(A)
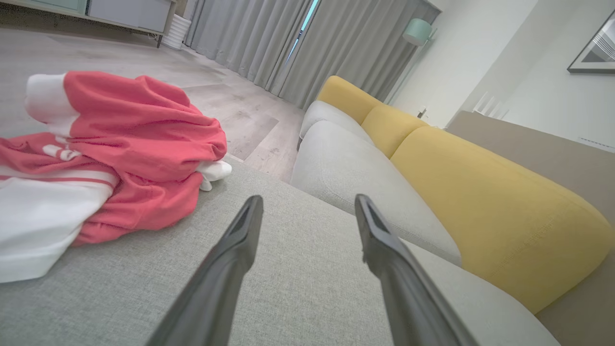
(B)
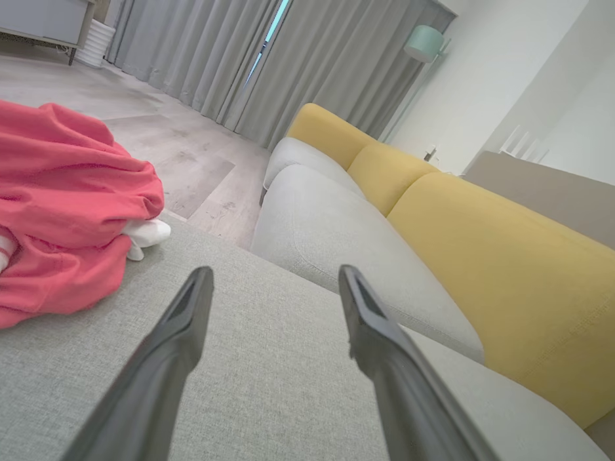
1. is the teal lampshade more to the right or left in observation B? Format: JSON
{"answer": "right"}
